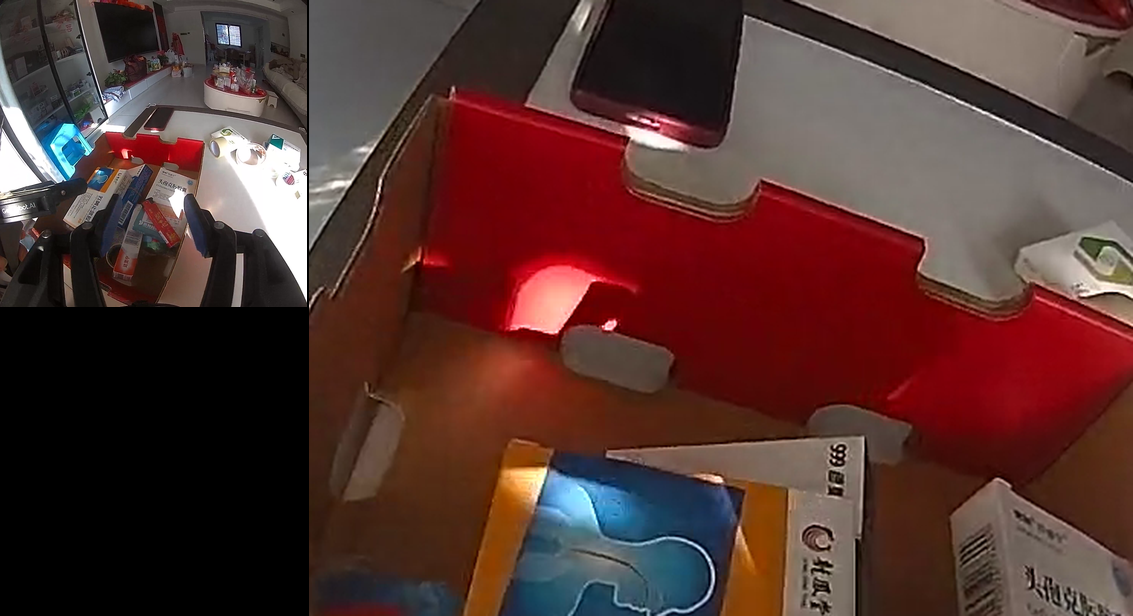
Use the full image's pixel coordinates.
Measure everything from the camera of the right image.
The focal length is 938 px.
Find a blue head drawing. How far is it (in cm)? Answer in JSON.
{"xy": [644, 569], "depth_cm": 18.3}
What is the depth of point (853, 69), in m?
0.499
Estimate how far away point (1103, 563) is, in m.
0.240
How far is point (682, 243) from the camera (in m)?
0.256
